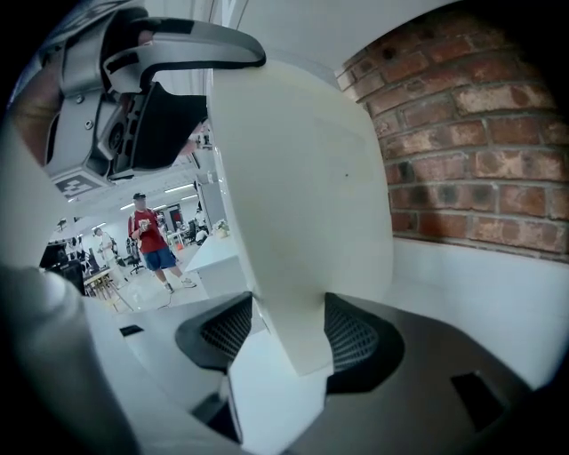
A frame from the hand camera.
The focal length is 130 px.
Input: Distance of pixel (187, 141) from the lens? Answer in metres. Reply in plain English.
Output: About 0.10 meters from the camera.
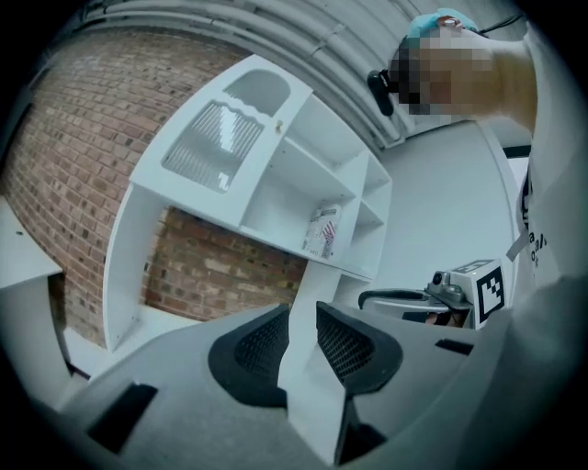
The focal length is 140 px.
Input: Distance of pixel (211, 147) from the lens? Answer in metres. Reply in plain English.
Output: About 0.28 meters from the camera.
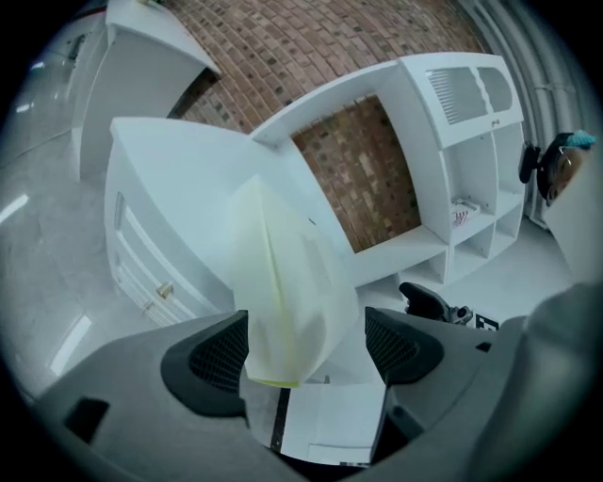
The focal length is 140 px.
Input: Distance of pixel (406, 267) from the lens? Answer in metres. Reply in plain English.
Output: About 0.53 meters from the camera.
